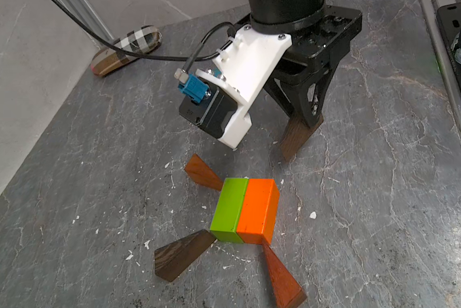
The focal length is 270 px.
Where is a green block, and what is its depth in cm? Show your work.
Location: (234, 185)
Endpoints: (226, 241), (231, 178)
Span in pixels = sqrt((231 - 226)^2 + (241 - 178)^2) = 63 px
Actual span: about 6.5 cm
Depth = focal length * actual span / span in pixels = 270 * 6.5 / 63 = 27.9 cm
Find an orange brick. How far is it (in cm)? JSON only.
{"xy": [261, 198], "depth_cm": 28.1}
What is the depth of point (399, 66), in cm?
36.1
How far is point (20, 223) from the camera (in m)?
0.419
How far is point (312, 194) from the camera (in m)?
0.299
